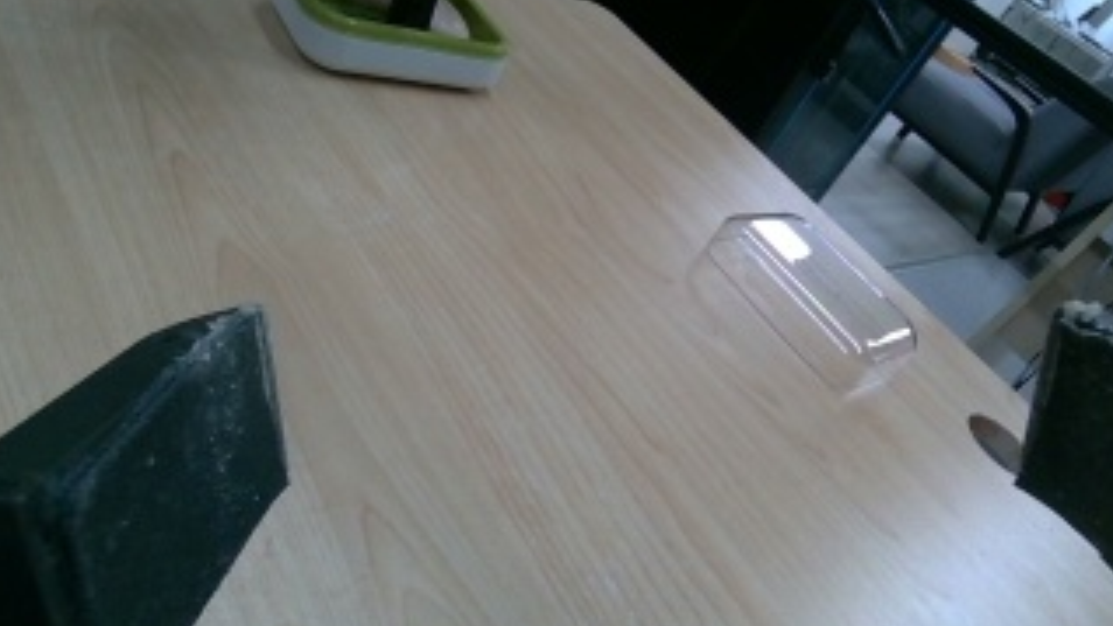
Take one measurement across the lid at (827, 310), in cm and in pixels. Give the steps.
Real size ≈ 12.8 cm
Edge pixels: (734, 218), (883, 366)
Size in the image = √((883 - 734)² + (366 - 218)²) = 210 px
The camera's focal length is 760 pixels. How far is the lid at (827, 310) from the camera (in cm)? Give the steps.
Depth = focal length × real size / size in the image = 760 × 12.8 / 210 = 46.3 cm
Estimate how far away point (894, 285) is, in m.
0.56
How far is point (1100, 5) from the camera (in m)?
3.45
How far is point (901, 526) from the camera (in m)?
0.36
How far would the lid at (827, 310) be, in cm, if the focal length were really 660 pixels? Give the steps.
Depth = focal length × real size / size in the image = 660 × 12.8 / 210 = 40.2 cm
